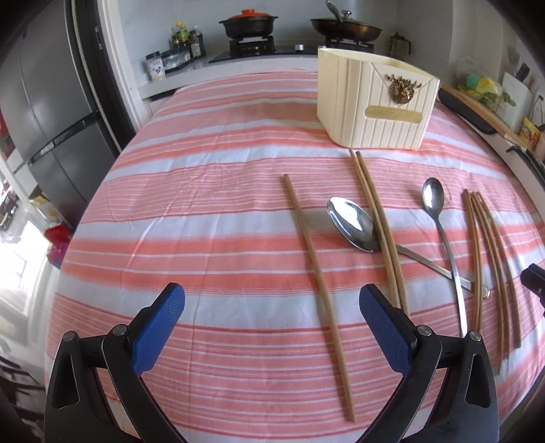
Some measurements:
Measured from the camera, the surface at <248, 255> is 173 mm away.
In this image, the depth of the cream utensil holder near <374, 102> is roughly 202 mm.
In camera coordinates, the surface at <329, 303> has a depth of 143 mm.
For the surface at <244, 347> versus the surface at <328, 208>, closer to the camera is the surface at <244, 347>.
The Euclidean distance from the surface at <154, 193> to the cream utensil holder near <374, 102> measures 294 mm.
